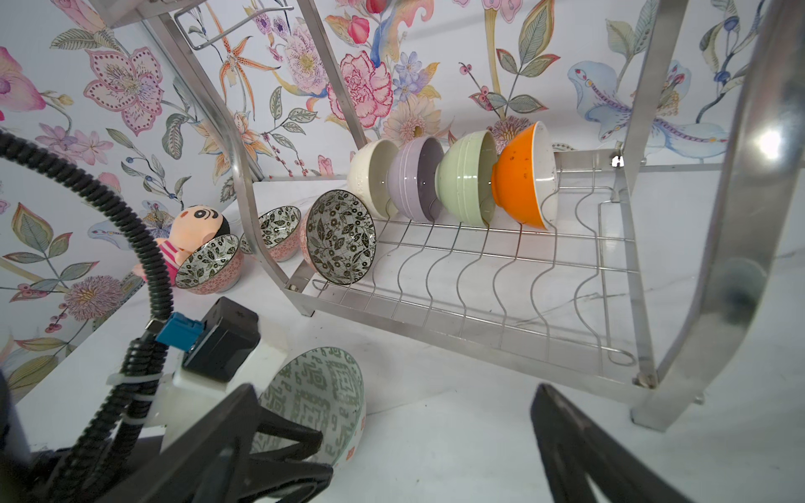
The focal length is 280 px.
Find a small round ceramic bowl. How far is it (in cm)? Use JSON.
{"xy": [202, 268], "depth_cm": 53.1}
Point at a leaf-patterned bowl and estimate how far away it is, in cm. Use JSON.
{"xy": [281, 221], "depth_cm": 55.1}
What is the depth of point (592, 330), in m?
0.26
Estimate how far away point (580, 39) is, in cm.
38.5
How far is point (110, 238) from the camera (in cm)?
60.9
